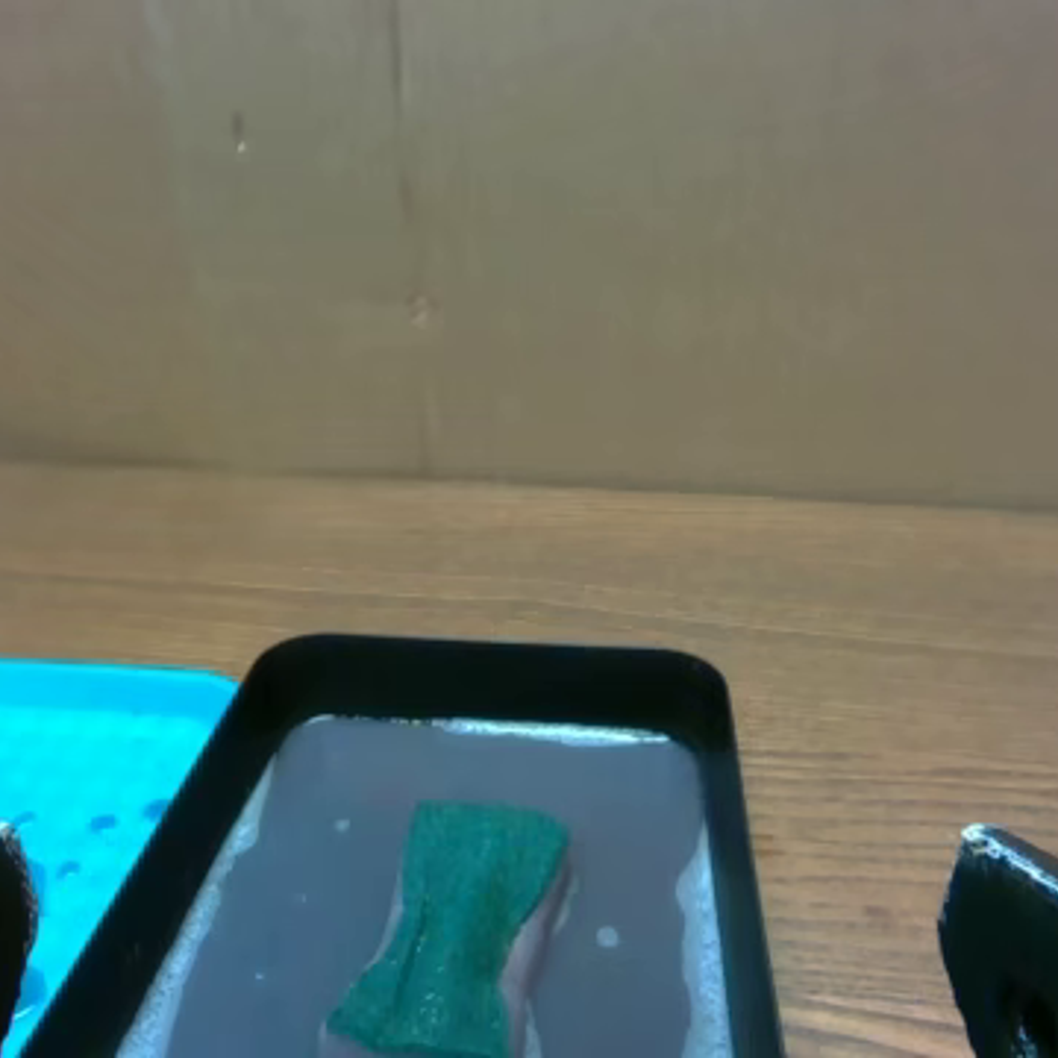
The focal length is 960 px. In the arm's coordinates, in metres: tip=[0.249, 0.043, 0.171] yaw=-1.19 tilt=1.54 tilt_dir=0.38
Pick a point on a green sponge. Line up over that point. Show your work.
Green sponge: at (477, 912)
Where the gripper would land: below the image
Offset right in the image ≈ -0.008 m
Offset up in the image ≈ 0.140 m
Image right, in the arm's axes = (cos(yaw), sin(yaw)) = (cos(-1.19), sin(-1.19)) = (0.372, -0.928)
Image up, in the arm's axes = (-sin(yaw), cos(yaw)) = (0.928, 0.372)
Move = offset right * image right + offset up * image up = -0.008 * (0.372, -0.928) + 0.140 * (0.928, 0.372) = (0.127, 0.060) m
Goal = tip + move = (0.249, 0.043) + (0.127, 0.060) = (0.376, 0.103) m
Length of the move = sqrt(0.127^2 + 0.060^2) = 0.140 m
Lined up to begin with (within 0.02 m)? 0.140 >= 0.02, so no
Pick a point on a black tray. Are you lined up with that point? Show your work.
Black tray: at (492, 671)
Where the gripper would land: below the image
Offset right in the image ≈ -0.002 m
Offset up in the image ≈ 0.261 m
Image right, in the arm's axes = (cos(yaw), sin(yaw)) = (cos(-1.19), sin(-1.19)) = (0.372, -0.928)
Image up, in the arm's axes = (-sin(yaw), cos(yaw)) = (0.928, 0.372)
Move = offset right * image right + offset up * image up = -0.002 * (0.372, -0.928) + 0.261 * (0.928, 0.372) = (0.241, 0.099) m
Goal = tip + move = (0.249, 0.043) + (0.241, 0.099) = (0.490, 0.142) m
Length of the move = sqrt(0.241^2 + 0.099^2) = 0.261 m
Lined up (within 0.02 m)? 0.261 >= 0.02, so no
